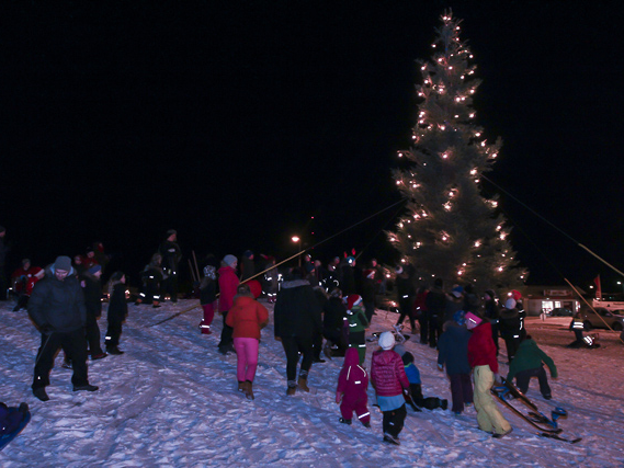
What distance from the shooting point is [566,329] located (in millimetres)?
34180

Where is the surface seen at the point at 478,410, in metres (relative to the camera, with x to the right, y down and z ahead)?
(2.62, 2.77, 8.69)

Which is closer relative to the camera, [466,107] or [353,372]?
[353,372]

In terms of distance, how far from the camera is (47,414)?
7.47 metres

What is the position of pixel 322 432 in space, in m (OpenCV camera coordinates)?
(0.15, 2.77, 7.67)

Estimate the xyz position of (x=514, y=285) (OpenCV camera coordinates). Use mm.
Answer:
(7837, 1994, 21419)

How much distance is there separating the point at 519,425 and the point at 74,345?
723cm

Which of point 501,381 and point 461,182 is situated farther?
point 461,182

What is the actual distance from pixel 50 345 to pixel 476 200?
58.1 feet

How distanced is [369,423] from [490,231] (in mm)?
15337

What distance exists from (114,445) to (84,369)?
2.18m

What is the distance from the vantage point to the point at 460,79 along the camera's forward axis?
23199 mm

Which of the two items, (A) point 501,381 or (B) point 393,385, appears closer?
(B) point 393,385

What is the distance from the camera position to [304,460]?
6.64 metres

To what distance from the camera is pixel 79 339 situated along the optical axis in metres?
8.22

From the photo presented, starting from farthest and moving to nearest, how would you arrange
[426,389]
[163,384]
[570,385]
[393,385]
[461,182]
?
[461,182] > [570,385] > [426,389] > [163,384] > [393,385]

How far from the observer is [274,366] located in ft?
36.6

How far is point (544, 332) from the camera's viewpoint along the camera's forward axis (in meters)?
29.4

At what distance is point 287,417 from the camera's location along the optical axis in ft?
26.7

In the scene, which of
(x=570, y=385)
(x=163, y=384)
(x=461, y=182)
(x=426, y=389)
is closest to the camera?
(x=163, y=384)

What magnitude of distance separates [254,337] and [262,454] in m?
2.44

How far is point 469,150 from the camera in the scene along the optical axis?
2255 centimetres

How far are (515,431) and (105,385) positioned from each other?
6662mm
